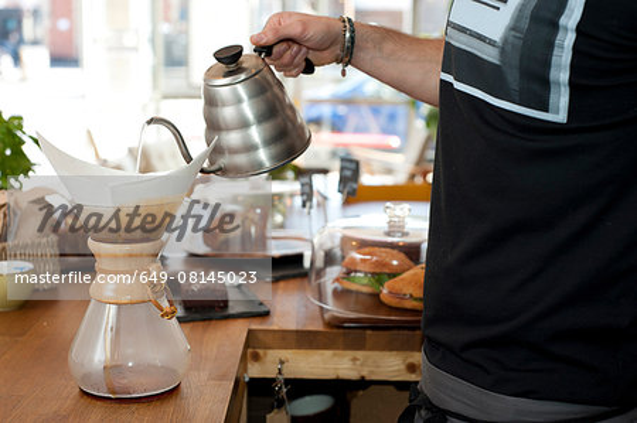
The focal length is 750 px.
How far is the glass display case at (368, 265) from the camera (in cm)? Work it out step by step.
Edge pixels: (386, 202), (386, 327)
Physical size: about 28.5 cm
Size in the image = 327 - 202 = 125 px
Depth = focal length * physical size / size in the image = 750 * 28.5 / 125 = 171.0 cm
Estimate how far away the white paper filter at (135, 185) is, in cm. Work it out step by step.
Edge pixels: (37, 139), (209, 154)
Physical size: about 24.9 cm
Size in the image = sqrt((209 - 37)^2 + (154 - 139)^2) = 173 px
Depth = focal length * physical size / size in the image = 750 * 24.9 / 173 = 107.9 cm
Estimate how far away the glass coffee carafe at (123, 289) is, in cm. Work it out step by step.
Edge pixels: (117, 209), (133, 398)
Physical size: about 28.9 cm
Size in the image = sqrt((133 - 117)^2 + (398 - 209)^2) = 190 px
Depth = focal length * physical size / size in the image = 750 * 28.9 / 190 = 114.1 cm
